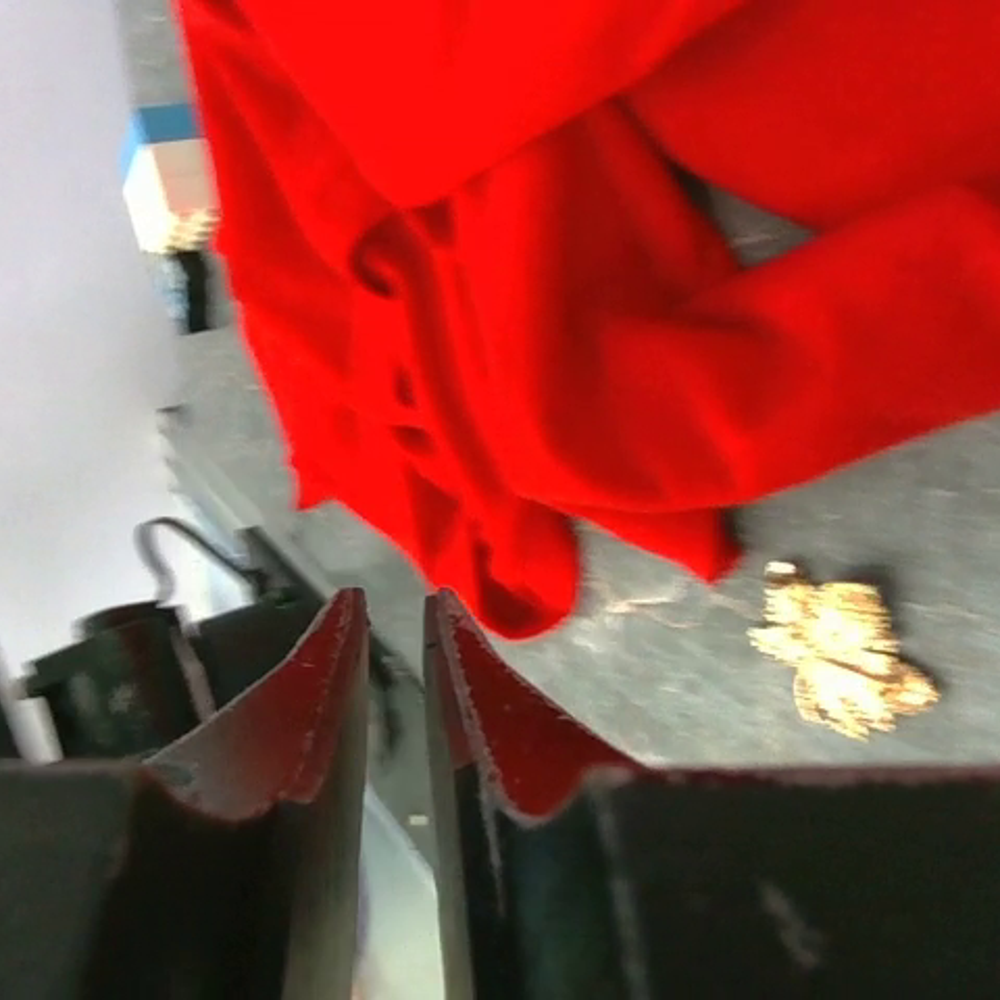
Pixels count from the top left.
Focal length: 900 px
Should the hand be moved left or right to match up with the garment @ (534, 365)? right
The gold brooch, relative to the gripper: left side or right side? right
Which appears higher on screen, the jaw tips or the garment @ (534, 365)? the garment @ (534, 365)
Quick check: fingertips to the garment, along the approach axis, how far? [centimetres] 5.9 cm
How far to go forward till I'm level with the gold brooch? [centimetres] 2.0 cm
